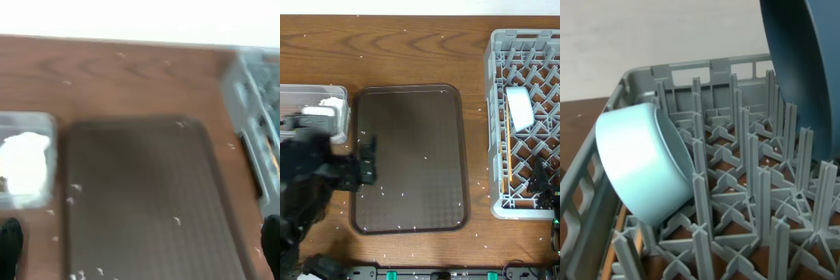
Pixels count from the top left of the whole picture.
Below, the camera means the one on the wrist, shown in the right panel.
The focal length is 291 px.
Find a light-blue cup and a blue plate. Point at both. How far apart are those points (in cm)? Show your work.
Light-blue cup: at (642, 167), depth ~ 22.5 cm
Blue plate: at (825, 55), depth ~ 17.2 cm
Difference in the image plane ~ 14.1 cm
Depth difference = 22.5 - 17.2 = 5.3 cm
Distance = sqrt(difference in the image plane**2 + depth difference**2) = sqrt(14.1**2 + 5.3**2) = 15.1 cm
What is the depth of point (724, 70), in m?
0.462
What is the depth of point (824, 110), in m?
0.287
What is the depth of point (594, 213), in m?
0.262
